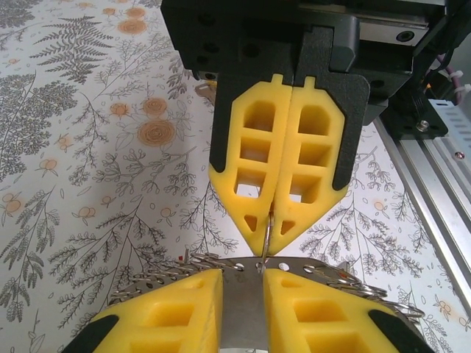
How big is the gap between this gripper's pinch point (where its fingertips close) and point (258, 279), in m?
0.01

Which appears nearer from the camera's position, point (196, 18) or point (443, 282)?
point (196, 18)

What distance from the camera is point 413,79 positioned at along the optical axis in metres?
0.36

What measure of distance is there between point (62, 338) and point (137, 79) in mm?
281

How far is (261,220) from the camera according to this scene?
0.341ft

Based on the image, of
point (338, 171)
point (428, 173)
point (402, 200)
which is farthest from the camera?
point (428, 173)

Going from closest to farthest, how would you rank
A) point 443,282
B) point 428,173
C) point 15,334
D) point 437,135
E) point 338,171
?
point 338,171 → point 15,334 → point 443,282 → point 428,173 → point 437,135

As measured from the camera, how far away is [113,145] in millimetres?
291

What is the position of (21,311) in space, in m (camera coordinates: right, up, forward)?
(-0.153, -0.095, 0.201)

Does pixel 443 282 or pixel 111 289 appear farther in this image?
pixel 443 282

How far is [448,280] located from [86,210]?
0.32m

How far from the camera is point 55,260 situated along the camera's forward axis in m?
0.22

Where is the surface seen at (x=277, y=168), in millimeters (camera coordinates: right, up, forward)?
(14, 3, 101)

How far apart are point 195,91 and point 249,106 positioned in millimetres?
268

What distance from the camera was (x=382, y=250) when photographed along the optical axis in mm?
252

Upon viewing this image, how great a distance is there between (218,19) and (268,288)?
0.09m

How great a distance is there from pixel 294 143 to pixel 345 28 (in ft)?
0.14

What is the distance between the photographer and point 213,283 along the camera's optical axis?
8.0cm

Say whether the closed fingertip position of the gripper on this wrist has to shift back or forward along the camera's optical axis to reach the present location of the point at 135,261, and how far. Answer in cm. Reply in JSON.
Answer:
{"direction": "forward", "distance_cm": 13.4}

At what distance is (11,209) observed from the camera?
0.24m

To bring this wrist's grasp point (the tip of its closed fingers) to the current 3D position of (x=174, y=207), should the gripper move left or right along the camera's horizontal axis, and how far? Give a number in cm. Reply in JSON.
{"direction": "left", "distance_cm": 5.9}

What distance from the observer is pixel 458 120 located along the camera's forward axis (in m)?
0.36

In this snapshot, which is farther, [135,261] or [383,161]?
[383,161]

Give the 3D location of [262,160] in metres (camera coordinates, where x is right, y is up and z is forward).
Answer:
(0.009, 0.007, 0.110)

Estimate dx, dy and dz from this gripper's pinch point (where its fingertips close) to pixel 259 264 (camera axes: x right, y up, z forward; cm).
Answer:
(0.6, 0.2, 1.3)

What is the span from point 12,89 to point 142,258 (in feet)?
0.86

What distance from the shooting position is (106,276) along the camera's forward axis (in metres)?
0.22
